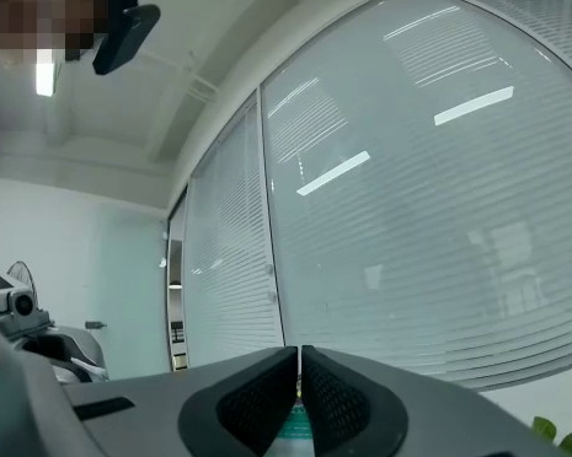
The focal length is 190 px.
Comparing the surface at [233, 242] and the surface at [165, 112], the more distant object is the surface at [165, 112].
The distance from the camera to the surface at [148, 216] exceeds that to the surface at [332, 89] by 1.52m.
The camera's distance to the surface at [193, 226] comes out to 1.37m.
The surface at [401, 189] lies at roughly 0.39m from the camera.
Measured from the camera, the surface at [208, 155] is 1.52m away.
